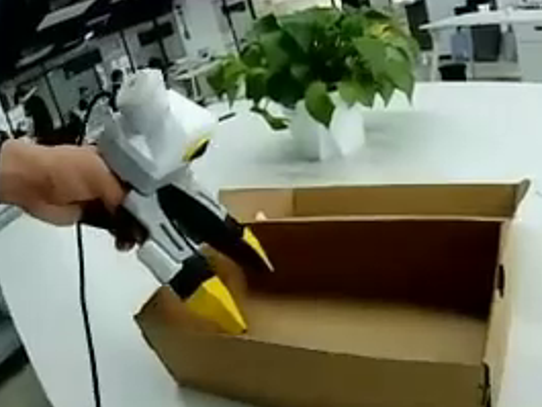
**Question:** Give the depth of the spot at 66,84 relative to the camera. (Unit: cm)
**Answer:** From the lens, the spot at 66,84 is about 590.4 centimeters away.

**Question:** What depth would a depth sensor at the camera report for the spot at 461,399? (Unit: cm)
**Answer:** From the lens, the spot at 461,399 is about 21.7 centimeters away.

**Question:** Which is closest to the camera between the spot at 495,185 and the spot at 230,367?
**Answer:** Between the spot at 495,185 and the spot at 230,367, the one that comes first in depth is the spot at 230,367.

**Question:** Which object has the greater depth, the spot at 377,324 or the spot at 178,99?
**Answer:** Of the pair the spot at 377,324 and the spot at 178,99, the one farther out is the spot at 377,324.

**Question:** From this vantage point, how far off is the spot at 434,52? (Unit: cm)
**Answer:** Seen from the camera, the spot at 434,52 lies at a depth of 408.1 centimeters.

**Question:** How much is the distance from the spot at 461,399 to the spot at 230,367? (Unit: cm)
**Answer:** In the real scene, the spot at 461,399 and the spot at 230,367 are separated by 17.5 centimeters, point to point.

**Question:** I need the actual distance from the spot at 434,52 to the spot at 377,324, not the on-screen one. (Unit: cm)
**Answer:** A straight line from the spot at 434,52 to the spot at 377,324 would be 437.2 centimeters long.

